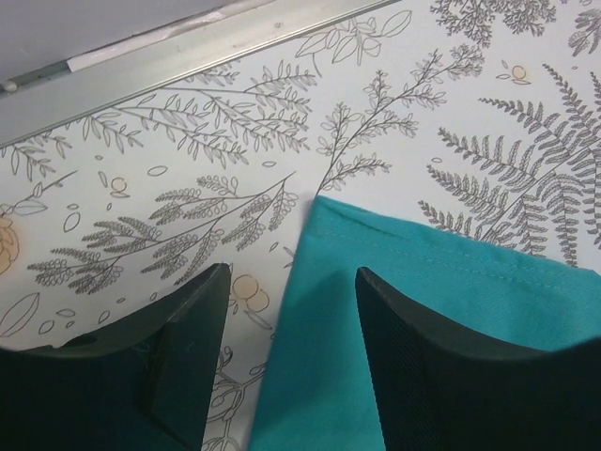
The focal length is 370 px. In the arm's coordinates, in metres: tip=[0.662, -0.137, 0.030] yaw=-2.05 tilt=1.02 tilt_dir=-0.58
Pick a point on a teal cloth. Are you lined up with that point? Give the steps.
Teal cloth: pixel (518, 298)
Where the gripper would land, going straight down: (286, 273)
Offset right in the image ≈ 0.107 m
Offset up in the image ≈ -0.011 m
Image right, in the arm's axes = (cos(yaw), sin(yaw)) = (cos(-2.05), sin(-2.05)) = (-0.461, -0.887)
Image up, in the arm's axes = (-sin(yaw), cos(yaw)) = (0.887, -0.461)
Move = offset right · image right + offset up · image up = 0.107 · (-0.461, -0.887) + (-0.011) · (0.887, -0.461) = (-0.059, -0.090) m
Goal = tip + move = (0.662, -0.137) + (-0.059, -0.090) = (0.603, -0.227) m
Distance to move = √((-0.059)² + (-0.090)²) = 0.108 m
Lined up (within 0.02 m)? 0.108 ≥ 0.02, so no
